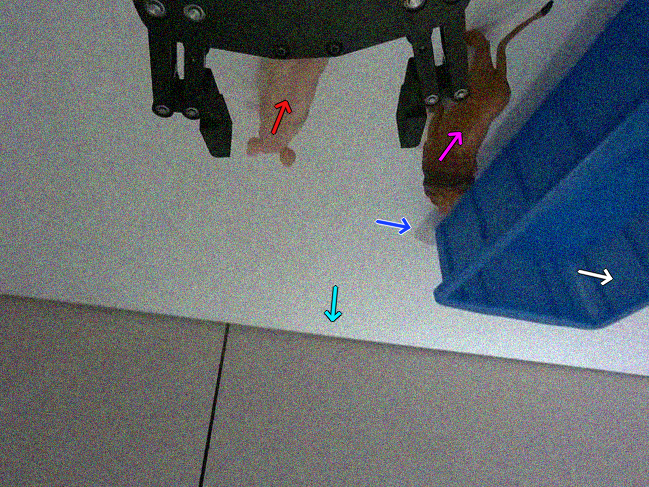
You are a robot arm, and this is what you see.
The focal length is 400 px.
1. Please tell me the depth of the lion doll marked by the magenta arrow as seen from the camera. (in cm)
22.8
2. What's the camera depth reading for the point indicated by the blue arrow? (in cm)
37.5
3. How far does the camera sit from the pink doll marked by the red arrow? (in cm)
22.5
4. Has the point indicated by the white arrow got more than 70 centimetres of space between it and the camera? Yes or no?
no
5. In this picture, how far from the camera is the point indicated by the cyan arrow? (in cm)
52.4
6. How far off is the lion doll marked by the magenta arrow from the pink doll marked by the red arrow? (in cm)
10.1
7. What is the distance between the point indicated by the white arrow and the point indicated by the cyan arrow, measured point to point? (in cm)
30.8
